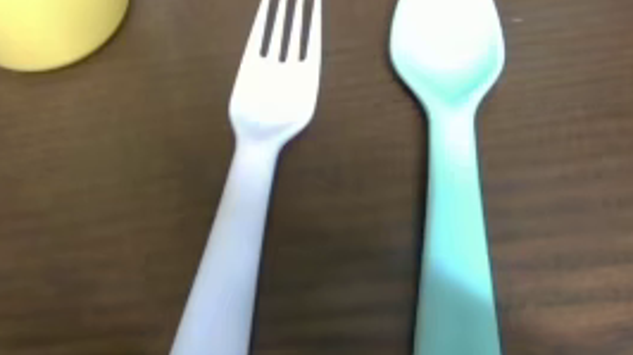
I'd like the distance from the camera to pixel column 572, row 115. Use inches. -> Maybe 9.2 inches.
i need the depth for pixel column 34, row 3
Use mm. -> Around 214 millimetres.
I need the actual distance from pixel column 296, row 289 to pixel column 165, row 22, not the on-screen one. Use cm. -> It comes to 10.5 centimetres.
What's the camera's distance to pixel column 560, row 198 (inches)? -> Roughly 8.6 inches.
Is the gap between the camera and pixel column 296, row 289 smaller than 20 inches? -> yes
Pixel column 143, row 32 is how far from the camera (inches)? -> About 10.0 inches.
